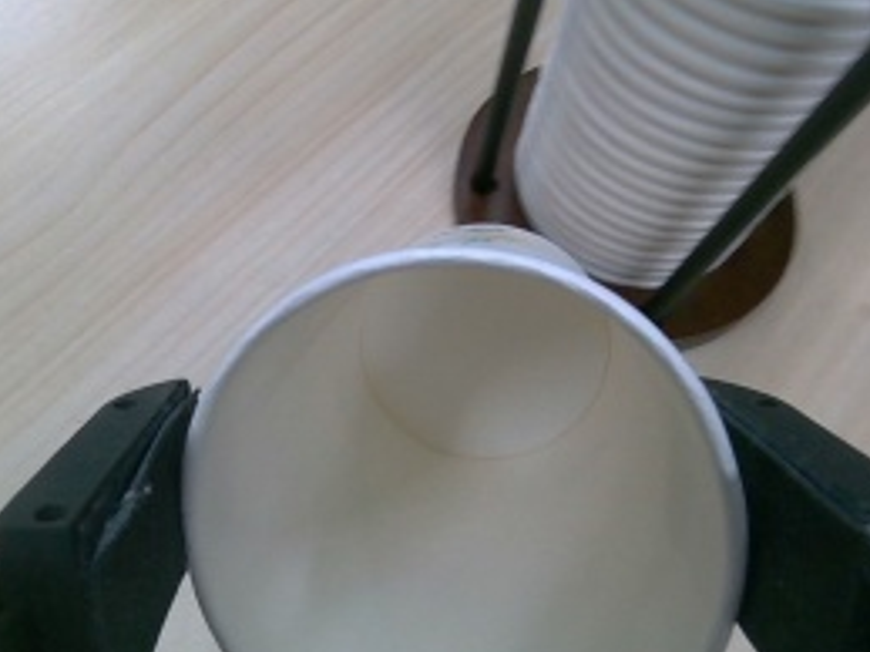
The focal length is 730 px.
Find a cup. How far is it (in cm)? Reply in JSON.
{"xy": [468, 522], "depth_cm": 13.1}
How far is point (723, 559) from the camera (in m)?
0.080
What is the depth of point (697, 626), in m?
0.081
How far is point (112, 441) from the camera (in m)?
0.080
